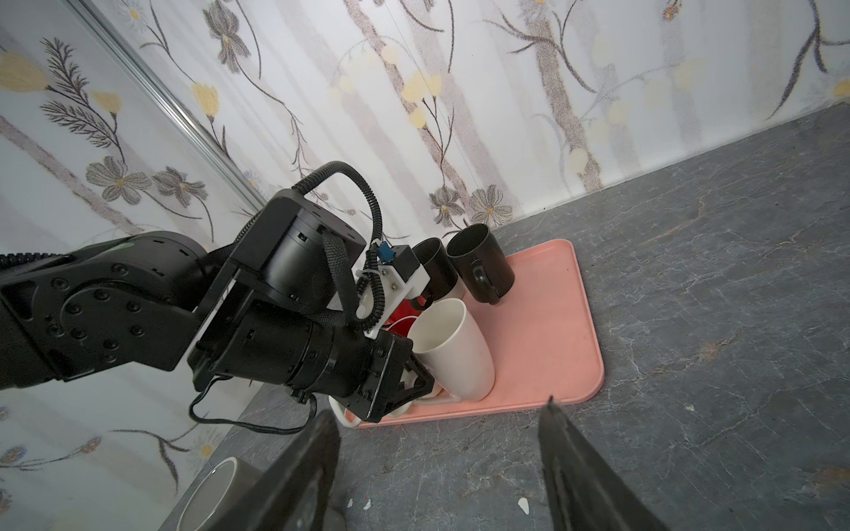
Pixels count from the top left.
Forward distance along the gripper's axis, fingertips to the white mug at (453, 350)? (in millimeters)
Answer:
178 millimeters
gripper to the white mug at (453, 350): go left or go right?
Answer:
Right
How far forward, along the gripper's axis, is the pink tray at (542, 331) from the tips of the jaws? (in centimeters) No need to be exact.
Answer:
24 centimeters
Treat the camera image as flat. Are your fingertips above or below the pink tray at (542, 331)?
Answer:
Below
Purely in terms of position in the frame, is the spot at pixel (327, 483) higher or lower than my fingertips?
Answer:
Lower
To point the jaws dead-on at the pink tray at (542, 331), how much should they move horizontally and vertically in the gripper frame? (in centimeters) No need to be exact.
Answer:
Right 14 centimeters, down 17 centimeters
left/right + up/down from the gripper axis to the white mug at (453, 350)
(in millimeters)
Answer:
Right 21 millimeters, down 138 millimeters
